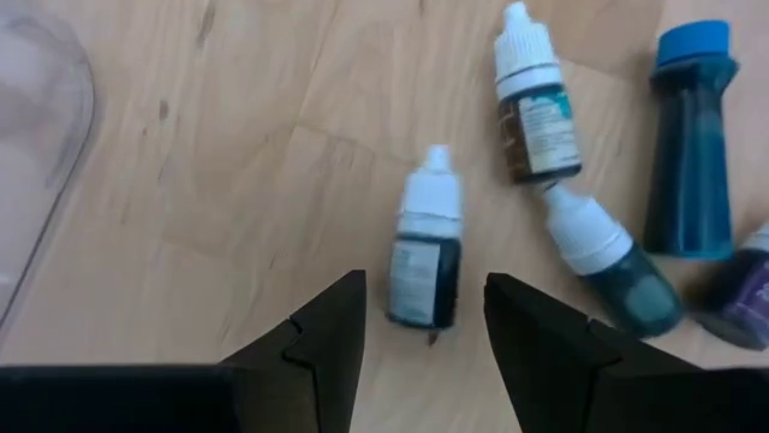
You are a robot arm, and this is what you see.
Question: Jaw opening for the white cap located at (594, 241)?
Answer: Approximately 1.5 cm.

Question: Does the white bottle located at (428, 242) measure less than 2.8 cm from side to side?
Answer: Yes.

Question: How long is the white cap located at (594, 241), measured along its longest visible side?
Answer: Approximately 2.5 cm.

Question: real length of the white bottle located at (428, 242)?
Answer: Approximately 4.9 cm.

